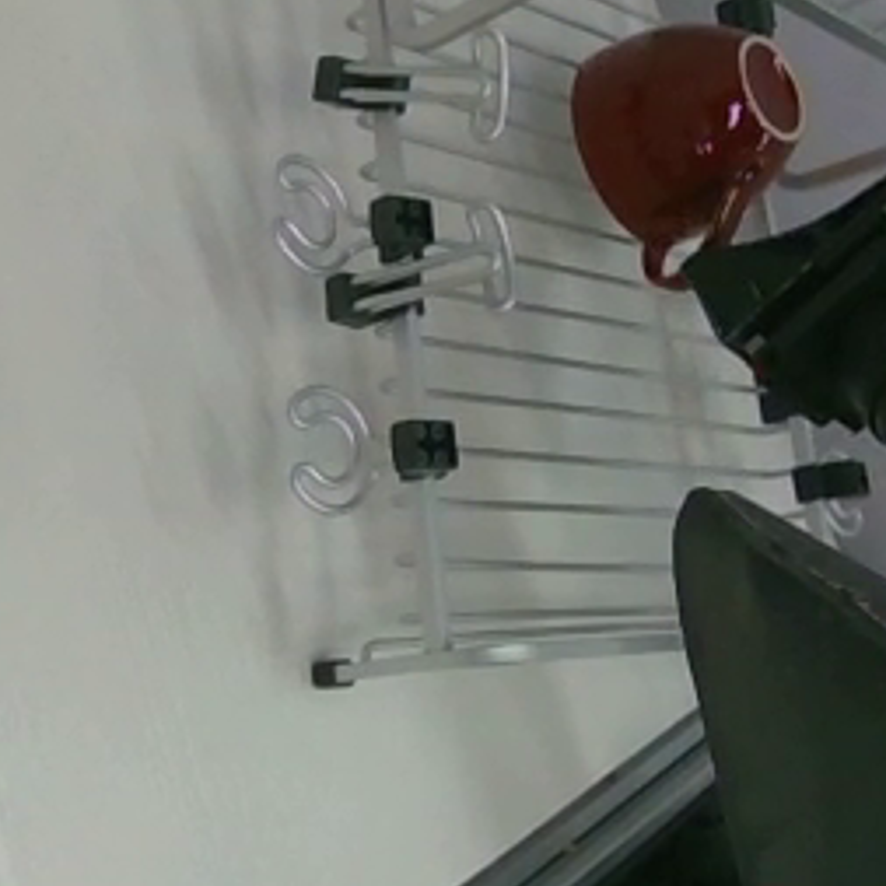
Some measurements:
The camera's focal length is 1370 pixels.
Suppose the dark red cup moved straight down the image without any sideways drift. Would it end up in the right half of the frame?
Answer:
yes
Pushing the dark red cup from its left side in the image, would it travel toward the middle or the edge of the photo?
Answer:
the edge
